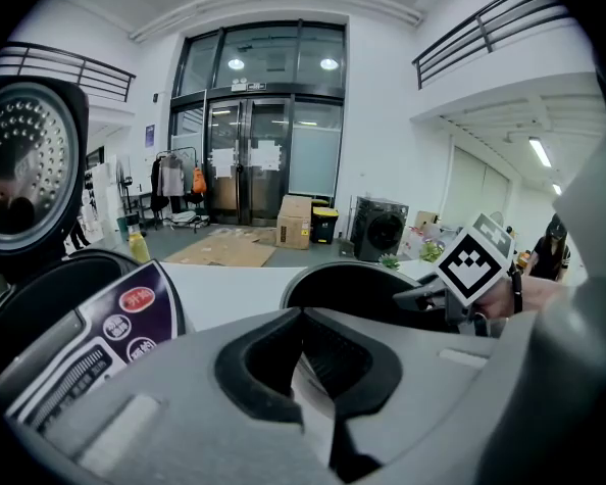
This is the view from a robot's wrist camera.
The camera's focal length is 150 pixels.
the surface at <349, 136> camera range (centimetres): 220
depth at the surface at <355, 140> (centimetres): 222
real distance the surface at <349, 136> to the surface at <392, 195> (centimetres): 133
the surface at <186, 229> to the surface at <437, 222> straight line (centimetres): 525
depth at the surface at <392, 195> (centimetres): 258
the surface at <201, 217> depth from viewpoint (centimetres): 278
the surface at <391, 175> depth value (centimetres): 243
